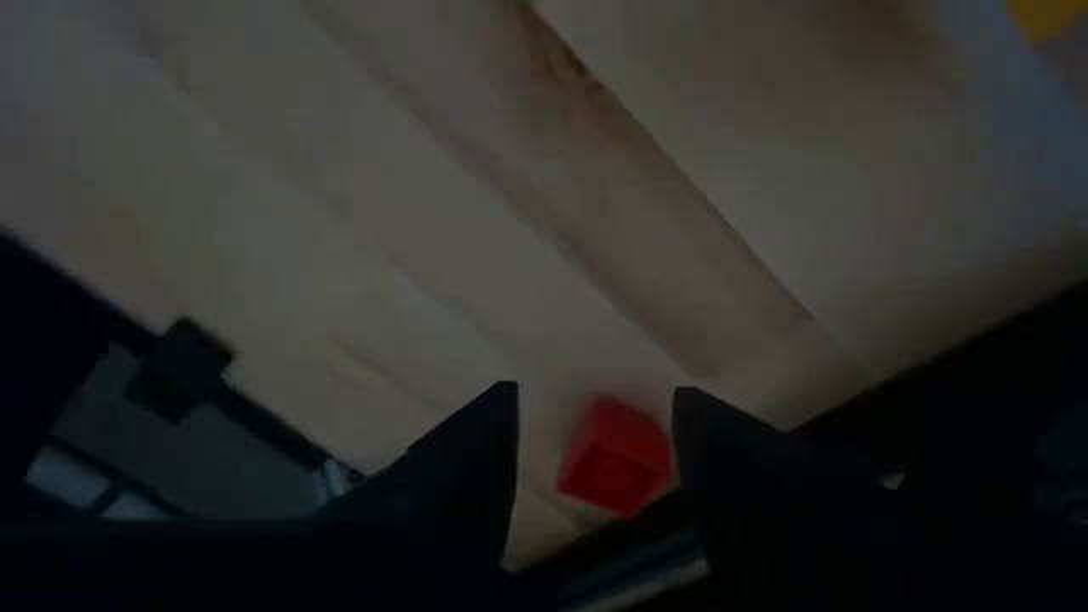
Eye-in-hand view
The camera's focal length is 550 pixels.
Query: Judging by the image, how wide do you think the small red block is?
Result: The small red block: about 3.9 centimetres.
Query: Looking at this photo, what's the depth of the small red block?
Result: Close to 19.8 centimetres.
